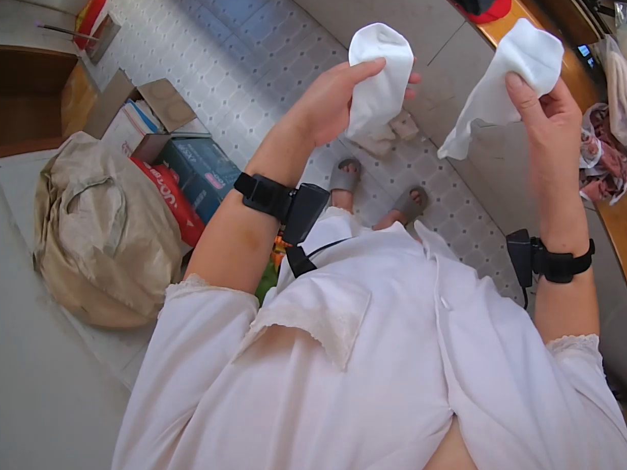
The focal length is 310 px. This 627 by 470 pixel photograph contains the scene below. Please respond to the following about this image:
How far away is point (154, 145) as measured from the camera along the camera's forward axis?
1.015 m

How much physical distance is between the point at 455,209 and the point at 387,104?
3.478 feet

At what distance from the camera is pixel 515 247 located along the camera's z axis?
30.8 cm

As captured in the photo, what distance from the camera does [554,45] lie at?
18.2cm

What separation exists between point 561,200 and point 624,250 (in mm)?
385

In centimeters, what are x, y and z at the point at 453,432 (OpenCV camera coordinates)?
(7.5, 11.7, 14.2)

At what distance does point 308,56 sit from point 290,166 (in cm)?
113.3

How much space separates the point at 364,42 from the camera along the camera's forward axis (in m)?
0.332

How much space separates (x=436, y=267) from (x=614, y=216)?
416 millimetres

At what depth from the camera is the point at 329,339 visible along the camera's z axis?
7.60 inches

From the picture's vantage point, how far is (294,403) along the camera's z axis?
162 millimetres

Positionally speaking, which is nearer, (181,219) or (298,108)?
(298,108)

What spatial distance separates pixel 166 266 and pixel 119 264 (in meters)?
0.128

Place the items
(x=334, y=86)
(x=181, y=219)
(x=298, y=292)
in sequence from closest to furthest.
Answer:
(x=298, y=292) → (x=334, y=86) → (x=181, y=219)

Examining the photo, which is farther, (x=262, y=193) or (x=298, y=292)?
(x=262, y=193)

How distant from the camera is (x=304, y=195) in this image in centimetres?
34.8

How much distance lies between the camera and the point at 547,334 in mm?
284

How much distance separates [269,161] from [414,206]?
3.488 feet

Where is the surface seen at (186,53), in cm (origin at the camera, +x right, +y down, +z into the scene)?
(-69.2, -89.5, 129.2)

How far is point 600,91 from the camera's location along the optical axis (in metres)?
0.329

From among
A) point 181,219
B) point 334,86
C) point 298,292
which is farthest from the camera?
point 181,219

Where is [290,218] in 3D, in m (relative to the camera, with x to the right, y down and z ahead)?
(-0.026, -0.018, 0.351)

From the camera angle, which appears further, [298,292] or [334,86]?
[334,86]
